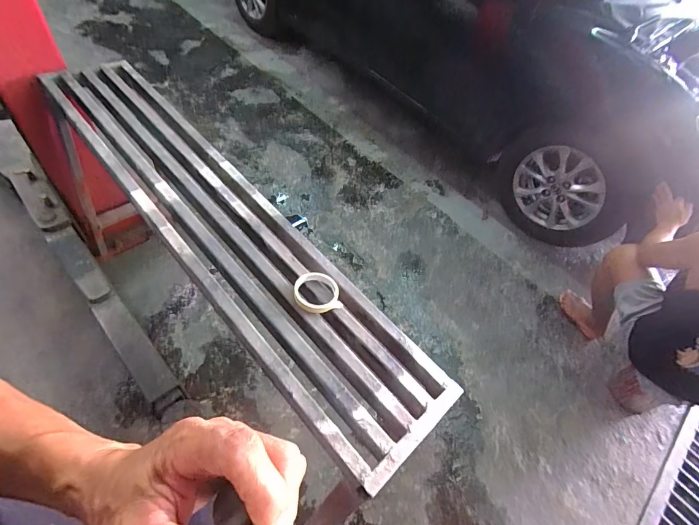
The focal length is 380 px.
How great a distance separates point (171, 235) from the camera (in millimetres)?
821

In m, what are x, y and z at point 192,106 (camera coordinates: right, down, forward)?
(-1.060, -1.055, 2.585)

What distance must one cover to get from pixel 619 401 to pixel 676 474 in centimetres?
29.7

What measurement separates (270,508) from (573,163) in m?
2.056

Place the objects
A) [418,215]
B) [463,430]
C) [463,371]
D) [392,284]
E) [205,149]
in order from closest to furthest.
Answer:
[205,149], [463,430], [463,371], [392,284], [418,215]

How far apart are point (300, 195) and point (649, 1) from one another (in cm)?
188.1

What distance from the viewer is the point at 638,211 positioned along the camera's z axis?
170.4 centimetres

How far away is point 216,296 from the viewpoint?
0.754 m

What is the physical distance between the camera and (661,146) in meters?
1.575

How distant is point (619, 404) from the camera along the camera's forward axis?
1.597 metres

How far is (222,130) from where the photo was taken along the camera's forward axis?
2362 mm

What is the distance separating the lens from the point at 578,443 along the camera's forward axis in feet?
4.779

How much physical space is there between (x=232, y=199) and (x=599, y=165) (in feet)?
5.502

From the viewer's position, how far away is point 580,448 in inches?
56.83

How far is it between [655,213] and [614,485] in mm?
1114

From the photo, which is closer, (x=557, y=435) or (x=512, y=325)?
(x=557, y=435)

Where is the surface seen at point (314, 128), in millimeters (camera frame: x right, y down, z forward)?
(-217, -837, 2389)

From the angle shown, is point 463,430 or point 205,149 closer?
point 205,149

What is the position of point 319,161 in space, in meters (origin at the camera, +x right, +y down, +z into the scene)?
(-0.177, -0.589, 2.231)

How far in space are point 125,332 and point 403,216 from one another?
138.0cm

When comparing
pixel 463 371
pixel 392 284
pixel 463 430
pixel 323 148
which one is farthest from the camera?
pixel 323 148

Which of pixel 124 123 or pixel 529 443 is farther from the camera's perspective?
pixel 529 443

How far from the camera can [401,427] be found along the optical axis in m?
0.656
